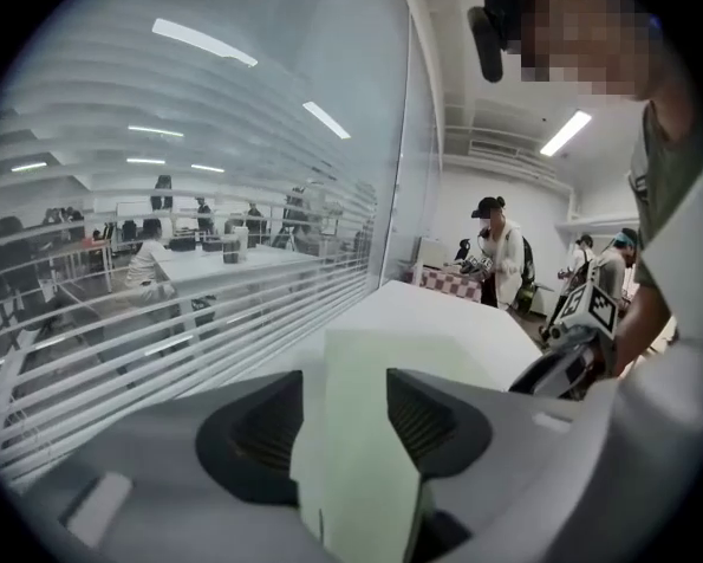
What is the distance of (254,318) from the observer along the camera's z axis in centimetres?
24.0

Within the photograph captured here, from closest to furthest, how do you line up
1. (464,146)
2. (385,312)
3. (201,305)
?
(201,305) → (385,312) → (464,146)

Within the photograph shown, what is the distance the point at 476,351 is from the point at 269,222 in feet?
1.627

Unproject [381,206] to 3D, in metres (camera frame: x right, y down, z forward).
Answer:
(0.098, -0.247, 0.558)

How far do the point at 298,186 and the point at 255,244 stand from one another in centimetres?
11.5

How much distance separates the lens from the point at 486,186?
272.1 cm

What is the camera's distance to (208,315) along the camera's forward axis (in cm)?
17.4

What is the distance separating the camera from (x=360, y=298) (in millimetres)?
573

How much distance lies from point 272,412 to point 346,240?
0.400m

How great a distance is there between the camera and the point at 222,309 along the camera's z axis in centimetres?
19.0

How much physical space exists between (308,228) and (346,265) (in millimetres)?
176

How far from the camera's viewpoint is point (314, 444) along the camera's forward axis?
13.6cm

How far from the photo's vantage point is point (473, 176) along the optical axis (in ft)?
9.146

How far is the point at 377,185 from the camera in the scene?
49.7 cm

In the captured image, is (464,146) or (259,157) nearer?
(259,157)

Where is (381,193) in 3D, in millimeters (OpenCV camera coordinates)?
(96, -282, 534)

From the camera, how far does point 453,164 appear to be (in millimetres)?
2857

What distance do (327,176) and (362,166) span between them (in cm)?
14.8

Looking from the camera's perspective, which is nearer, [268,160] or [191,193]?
[191,193]

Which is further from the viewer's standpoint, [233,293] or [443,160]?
[443,160]

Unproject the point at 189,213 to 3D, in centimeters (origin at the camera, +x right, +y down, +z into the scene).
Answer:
(-16.0, -6.9, 13.2)

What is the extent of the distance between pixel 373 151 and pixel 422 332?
495mm

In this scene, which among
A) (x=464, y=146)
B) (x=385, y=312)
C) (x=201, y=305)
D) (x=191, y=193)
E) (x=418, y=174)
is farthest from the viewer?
(x=464, y=146)
